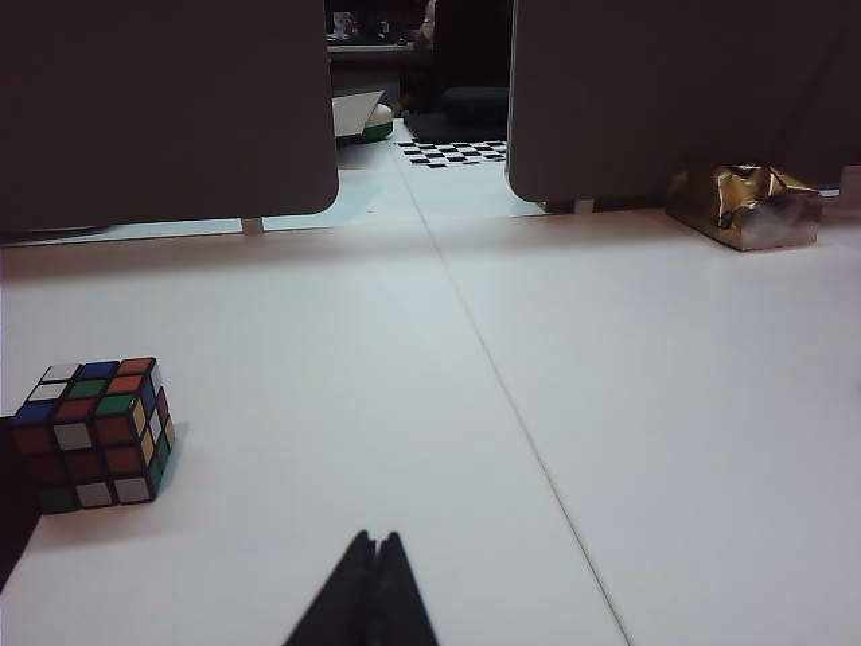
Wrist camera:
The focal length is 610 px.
sideways offset of the cube at 94,436 from fingertips: Left 16 cm.
forward distance from fingertips along the tool axis to the cube at 94,436: 16 cm.
